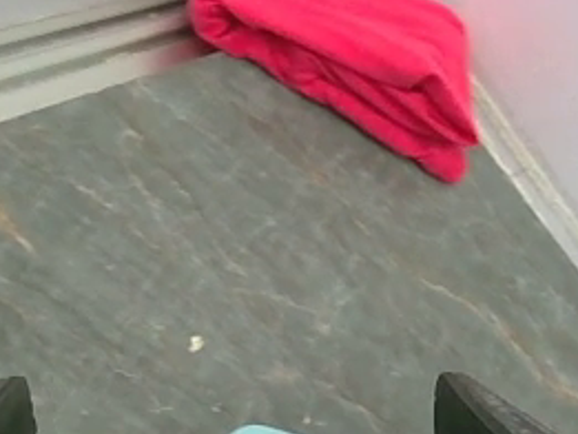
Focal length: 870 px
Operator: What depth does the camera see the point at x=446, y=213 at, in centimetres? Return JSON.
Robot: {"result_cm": 59.6}
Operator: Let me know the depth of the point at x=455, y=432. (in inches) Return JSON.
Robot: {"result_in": 5.2}
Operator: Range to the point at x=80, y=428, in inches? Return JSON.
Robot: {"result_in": 14.7}
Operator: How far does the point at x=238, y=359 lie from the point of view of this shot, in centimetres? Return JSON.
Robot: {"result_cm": 43.9}
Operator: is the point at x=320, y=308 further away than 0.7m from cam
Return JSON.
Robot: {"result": false}
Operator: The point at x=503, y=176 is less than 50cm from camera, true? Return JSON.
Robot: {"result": false}
